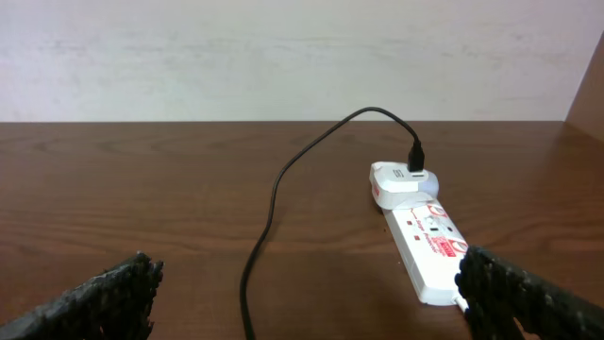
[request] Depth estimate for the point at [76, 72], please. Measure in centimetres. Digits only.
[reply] 56.0
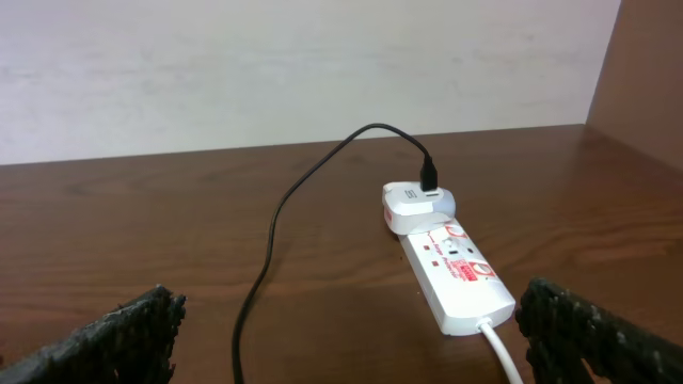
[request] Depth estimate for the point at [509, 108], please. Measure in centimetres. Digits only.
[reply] 64.3
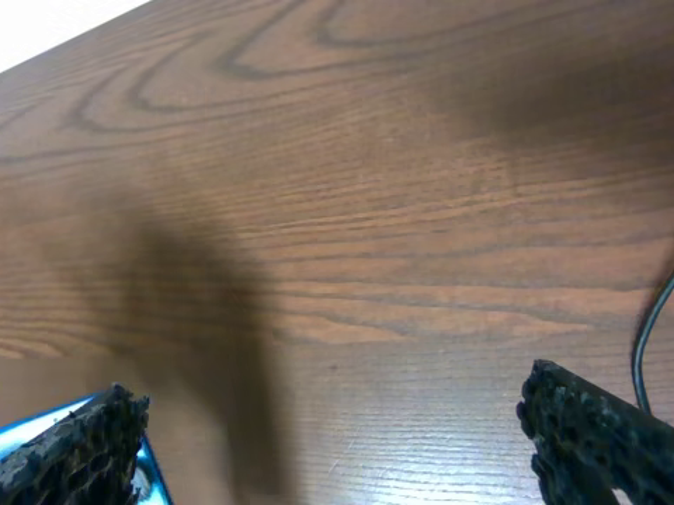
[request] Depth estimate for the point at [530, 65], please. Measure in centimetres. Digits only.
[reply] 30.0
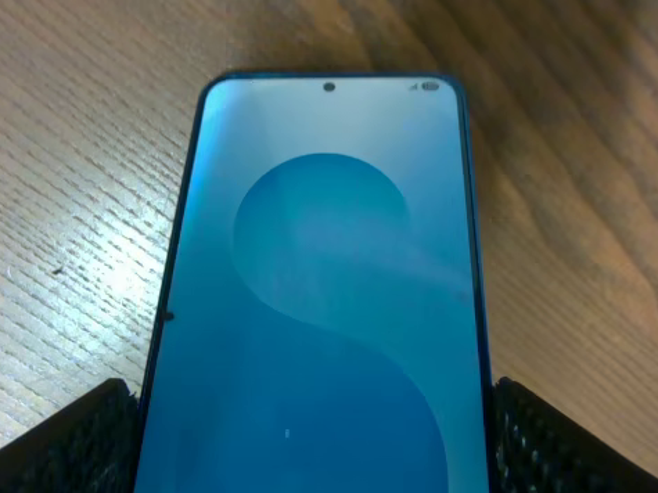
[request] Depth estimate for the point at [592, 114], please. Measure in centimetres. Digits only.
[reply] 15.4
